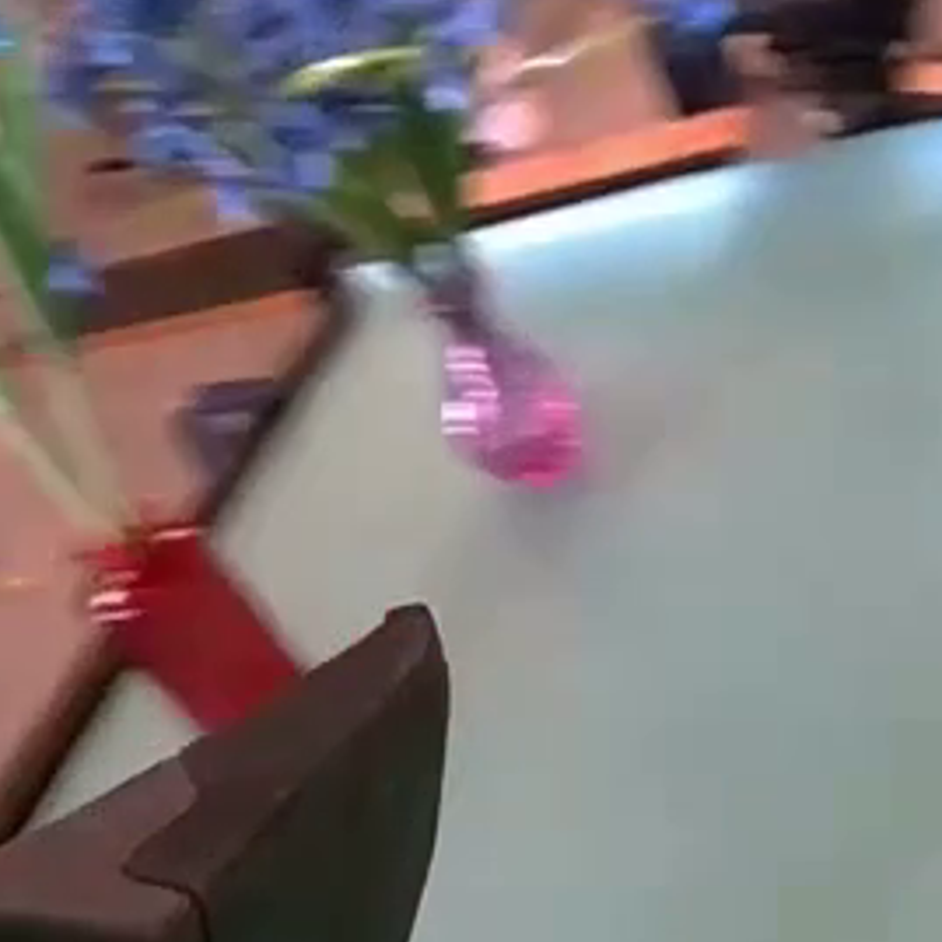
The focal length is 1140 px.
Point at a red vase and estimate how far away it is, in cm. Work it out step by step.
Position in the image: (176, 614)
Endpoints: (131, 663), (235, 586)
Size in the image = √((235 − 131)² + (663 − 586)²) = 129 px
Actual size ≈ 4.7 cm
Depth = focal length × actual size / size in the image = 1140 × 4.7 / 129 = 41.5 cm
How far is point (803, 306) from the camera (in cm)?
60.9
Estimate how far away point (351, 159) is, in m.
0.436
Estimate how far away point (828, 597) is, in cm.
44.9
